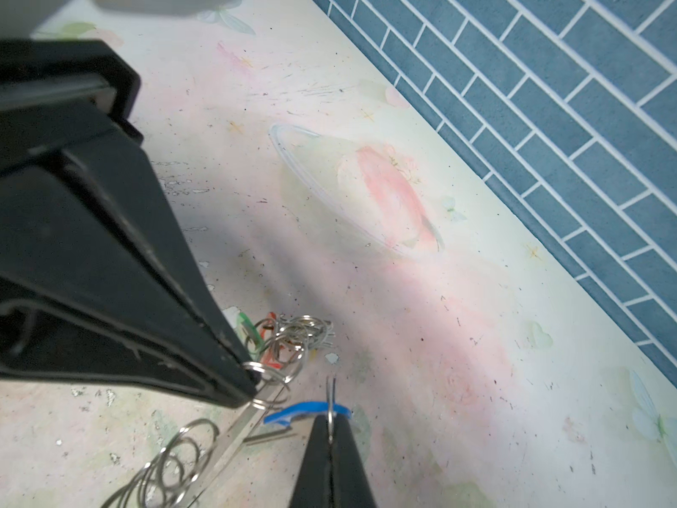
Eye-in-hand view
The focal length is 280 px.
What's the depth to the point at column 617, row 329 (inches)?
Close to 17.4 in.
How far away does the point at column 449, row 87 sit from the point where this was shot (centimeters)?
I'd say 51.5 cm.
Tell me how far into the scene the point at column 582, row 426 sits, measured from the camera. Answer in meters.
0.334 m from the camera.
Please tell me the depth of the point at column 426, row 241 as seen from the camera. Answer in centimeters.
38.5 cm, roughly.
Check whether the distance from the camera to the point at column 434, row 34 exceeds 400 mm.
yes
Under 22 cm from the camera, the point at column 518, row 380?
no
